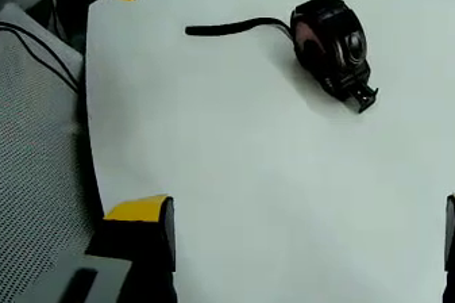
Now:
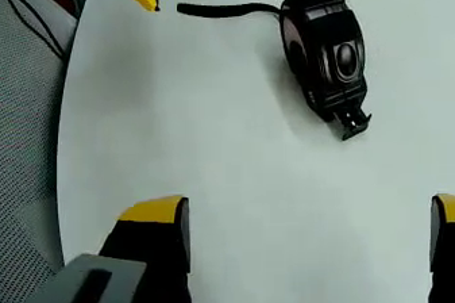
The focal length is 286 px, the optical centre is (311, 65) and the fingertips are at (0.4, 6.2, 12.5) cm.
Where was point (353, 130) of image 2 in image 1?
[365, 104]
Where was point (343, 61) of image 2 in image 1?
[353, 47]
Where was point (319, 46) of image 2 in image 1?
[333, 39]
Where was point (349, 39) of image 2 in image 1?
[354, 31]
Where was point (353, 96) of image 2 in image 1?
[361, 76]
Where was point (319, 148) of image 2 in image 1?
[341, 122]
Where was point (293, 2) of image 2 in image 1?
[304, 9]
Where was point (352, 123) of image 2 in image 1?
[363, 98]
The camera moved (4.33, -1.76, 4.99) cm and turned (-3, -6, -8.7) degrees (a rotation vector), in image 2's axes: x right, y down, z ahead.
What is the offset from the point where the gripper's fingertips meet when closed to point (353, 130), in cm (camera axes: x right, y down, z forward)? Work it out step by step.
Same point in image 1: (365, 104)
Lens distortion: small
Corrected for the turn = (365, 104) rotated by (3, 6, 8.7) degrees = (391, 100)
Parallax in x = 391 - 353 = 38 px
Pixels from centre = 391 - 311 = 80 px
Depth = (focal length * move right - pixels from centre * move ahead) / parallax = (286 * 4.33 - 80 * 4.99) / 38 = (1238.38 - 399.2) / 38 = 839.18 / 38 = 22.1 cm
Right of the camera ~ 3.3 cm
Down from the camera ~ 5.2 cm
From the fingertips = (right, down, depth) - fingertips = (3.3, 5.2, 22.1) - (0.4, 6.2, 12.5) = (2.9, -1.0, 9.6) cm
Between the fingers? no
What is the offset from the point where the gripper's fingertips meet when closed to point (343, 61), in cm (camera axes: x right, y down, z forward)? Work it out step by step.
Same point in image 1: (353, 47)
Lens distortion: small
Corrected for the turn = (353, 47) rotated by (3, 6, 8.7) degrees = (388, 40)
Parallax in x = 388 - 343 = 45 px
Pixels from centre = 388 - 311 = 77 px
Depth = (focal length * move right - pixels from centre * move ahead) / parallax = (286 * 4.33 - 77 * 4.99) / 45 = (1238.38 - 384.23) / 45 = 854.15 / 45 = 19.0 cm
Right of the camera = (x - centre x) * depth / focal length = (343 - 311) * 19.0 / 286 = 2.1 cm
Down from the camera = (y - centre y) * depth / focal length = (61 - 65) * 19.0 / 286 = -0.3 cm
From the fingertips = (right, down, depth) - fingertips = (2.1, -0.3, 19.0) - (0.4, 6.2, 12.5) = (1.7, -6.5, 6.5) cm
Between the fingers? no
